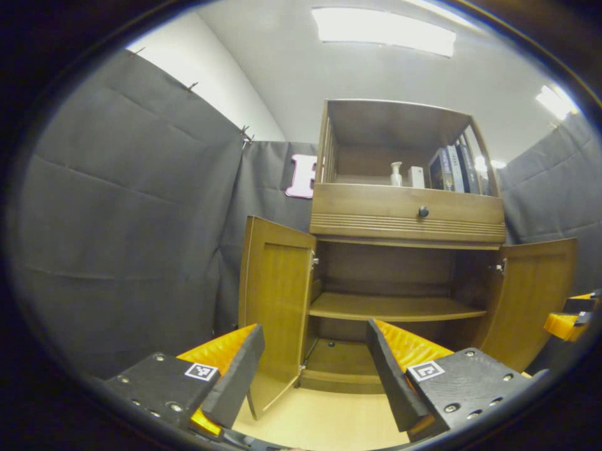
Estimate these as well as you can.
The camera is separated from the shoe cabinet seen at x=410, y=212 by 0.453 metres.
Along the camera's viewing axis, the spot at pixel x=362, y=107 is 0.646 metres out.
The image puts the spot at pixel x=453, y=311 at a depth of 0.425 metres.
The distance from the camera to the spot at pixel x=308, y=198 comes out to 1.169 metres.
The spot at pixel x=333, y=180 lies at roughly 0.859 metres from the camera.
